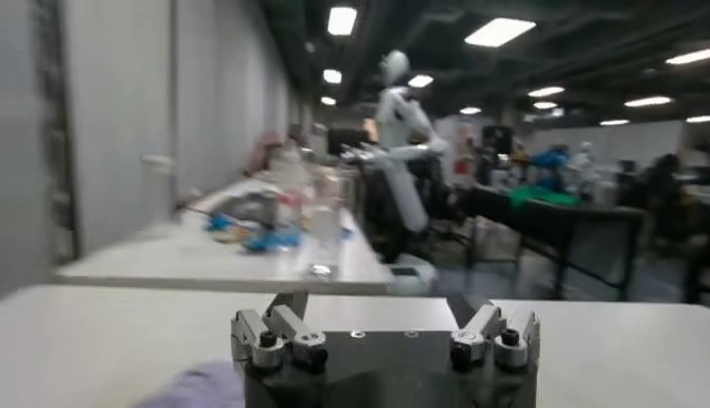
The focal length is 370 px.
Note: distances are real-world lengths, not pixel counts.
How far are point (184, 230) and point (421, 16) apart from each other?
5.946m

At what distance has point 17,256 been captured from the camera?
69.1cm

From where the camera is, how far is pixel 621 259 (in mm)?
2318

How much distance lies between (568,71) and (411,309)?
7.576m

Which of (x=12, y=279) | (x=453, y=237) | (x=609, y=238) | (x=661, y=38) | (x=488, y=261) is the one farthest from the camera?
(x=661, y=38)

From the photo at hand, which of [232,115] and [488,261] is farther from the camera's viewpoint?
[232,115]

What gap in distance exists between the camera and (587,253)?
2.467 metres

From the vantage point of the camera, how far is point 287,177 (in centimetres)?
222.3

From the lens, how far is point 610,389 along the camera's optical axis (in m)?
0.407

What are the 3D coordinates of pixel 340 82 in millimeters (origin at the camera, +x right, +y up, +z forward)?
(-294, 2430, 6983)

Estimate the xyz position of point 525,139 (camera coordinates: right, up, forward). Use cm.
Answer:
(329.8, 137.1, 706.8)

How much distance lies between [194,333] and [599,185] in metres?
6.934

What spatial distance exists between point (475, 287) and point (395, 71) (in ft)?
5.757

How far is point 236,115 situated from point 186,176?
1.720 m

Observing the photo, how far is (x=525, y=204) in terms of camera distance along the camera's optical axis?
8.099 ft

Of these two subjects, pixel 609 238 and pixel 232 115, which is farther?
pixel 232 115

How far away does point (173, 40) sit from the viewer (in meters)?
2.752

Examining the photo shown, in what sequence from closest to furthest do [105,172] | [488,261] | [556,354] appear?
1. [556,354]
2. [105,172]
3. [488,261]

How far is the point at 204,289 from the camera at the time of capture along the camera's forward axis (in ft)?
2.137

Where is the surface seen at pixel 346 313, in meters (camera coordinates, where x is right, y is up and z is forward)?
(-0.013, -0.157, 0.556)

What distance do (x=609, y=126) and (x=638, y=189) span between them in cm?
290.9

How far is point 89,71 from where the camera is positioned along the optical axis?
1.811 m

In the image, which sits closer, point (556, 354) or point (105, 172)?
point (556, 354)
